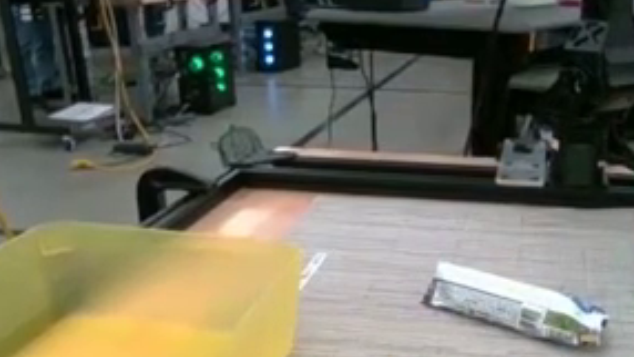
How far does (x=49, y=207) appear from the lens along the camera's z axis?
3.323 m

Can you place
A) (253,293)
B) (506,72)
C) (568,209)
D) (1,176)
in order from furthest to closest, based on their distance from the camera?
1. (1,176)
2. (506,72)
3. (568,209)
4. (253,293)

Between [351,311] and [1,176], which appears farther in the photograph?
[1,176]

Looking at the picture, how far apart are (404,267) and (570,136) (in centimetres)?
25.4

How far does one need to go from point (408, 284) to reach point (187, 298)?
0.169 metres

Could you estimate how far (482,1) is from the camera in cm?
134.5

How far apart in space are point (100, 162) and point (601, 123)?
138.31 inches

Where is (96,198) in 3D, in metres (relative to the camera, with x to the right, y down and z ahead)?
(-0.972, 0.102, 3.398)

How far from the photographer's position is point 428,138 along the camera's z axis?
3.351 metres

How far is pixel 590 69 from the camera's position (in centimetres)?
67.4

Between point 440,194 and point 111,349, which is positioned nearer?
point 111,349

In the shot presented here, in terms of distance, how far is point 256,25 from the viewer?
19.509 ft

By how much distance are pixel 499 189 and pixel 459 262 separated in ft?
0.561

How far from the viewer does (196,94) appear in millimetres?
5012

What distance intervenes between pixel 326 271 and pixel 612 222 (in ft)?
0.944

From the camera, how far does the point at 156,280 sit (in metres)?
0.500

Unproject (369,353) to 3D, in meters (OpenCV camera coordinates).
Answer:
(0.034, 0.113, 0.456)

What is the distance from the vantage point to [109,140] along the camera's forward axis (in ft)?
14.300

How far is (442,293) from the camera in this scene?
0.510 metres

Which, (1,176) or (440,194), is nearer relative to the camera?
(440,194)

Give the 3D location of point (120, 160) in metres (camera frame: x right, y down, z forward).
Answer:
(-1.007, -0.077, 3.977)

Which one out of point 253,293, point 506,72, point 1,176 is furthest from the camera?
point 1,176

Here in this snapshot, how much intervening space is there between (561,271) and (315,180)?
31.3cm
